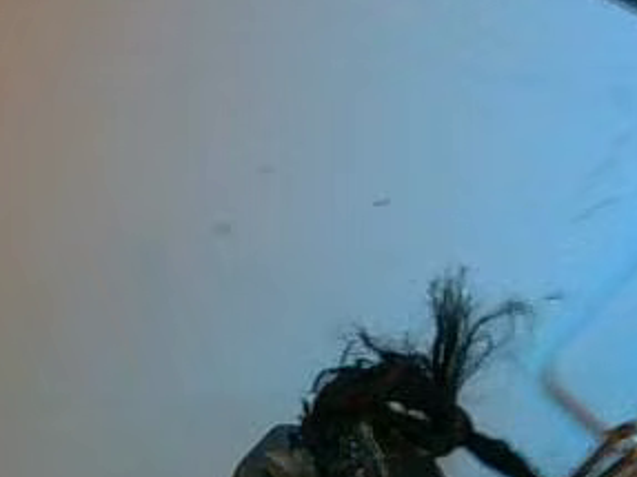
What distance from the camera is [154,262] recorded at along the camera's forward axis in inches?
8.04

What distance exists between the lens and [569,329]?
0.140 meters

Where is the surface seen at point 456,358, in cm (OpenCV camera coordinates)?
(2.1, 1.9, 14.3)

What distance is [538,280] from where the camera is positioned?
14.7 cm

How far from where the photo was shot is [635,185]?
149 millimetres

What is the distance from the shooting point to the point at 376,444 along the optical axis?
91 mm

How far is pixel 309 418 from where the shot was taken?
97 mm

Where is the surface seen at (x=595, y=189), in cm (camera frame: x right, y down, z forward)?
(4.4, -0.7, 15.2)

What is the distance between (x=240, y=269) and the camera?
7.36 inches

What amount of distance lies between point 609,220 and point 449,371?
0.114 feet

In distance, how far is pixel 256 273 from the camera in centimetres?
18.4

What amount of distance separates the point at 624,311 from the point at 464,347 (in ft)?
0.078

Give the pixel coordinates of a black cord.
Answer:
(373,415)
